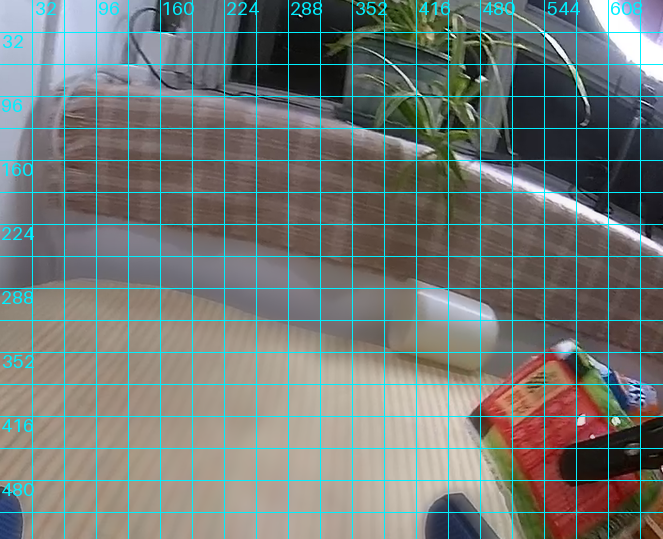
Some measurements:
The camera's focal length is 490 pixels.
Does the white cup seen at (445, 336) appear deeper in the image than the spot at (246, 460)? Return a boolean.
true

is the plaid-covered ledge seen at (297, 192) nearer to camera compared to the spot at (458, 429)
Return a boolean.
false

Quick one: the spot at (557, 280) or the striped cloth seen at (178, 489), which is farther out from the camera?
the spot at (557, 280)

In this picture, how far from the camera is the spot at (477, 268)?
approximately 500 millimeters

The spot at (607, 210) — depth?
approximately 579 millimeters

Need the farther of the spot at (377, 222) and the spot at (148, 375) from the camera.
the spot at (377, 222)

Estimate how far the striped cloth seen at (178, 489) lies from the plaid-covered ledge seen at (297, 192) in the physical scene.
approximately 305 millimeters

